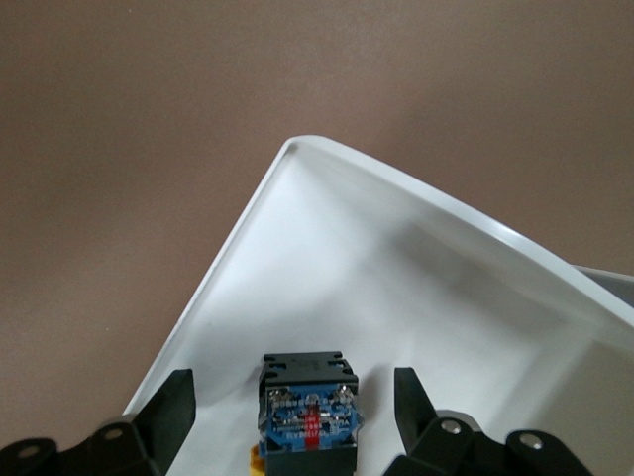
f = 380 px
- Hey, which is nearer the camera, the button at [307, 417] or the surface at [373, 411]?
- the button at [307, 417]
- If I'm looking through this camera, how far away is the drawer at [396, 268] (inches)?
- 6.1 in
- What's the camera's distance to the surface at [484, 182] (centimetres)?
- 31.9 cm
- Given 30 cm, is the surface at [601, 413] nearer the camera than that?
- yes
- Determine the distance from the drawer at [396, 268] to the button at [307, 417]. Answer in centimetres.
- 6.6 cm
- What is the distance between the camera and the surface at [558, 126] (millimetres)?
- 324 mm
